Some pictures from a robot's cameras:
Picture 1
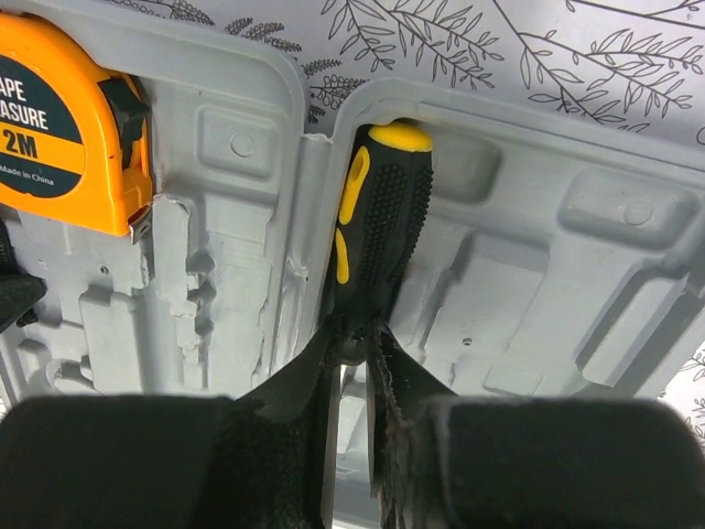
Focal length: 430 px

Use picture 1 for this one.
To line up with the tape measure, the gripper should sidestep left.
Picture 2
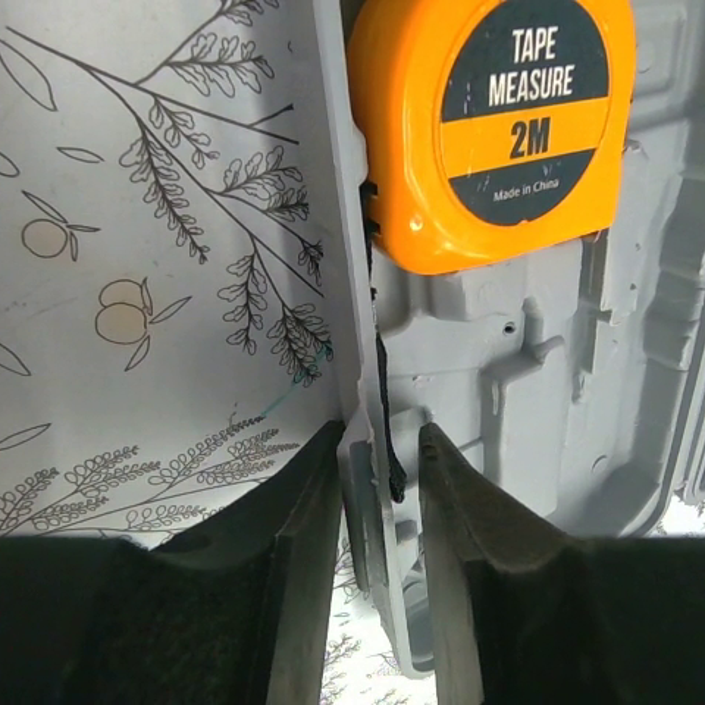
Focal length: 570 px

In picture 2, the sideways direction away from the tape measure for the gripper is left.
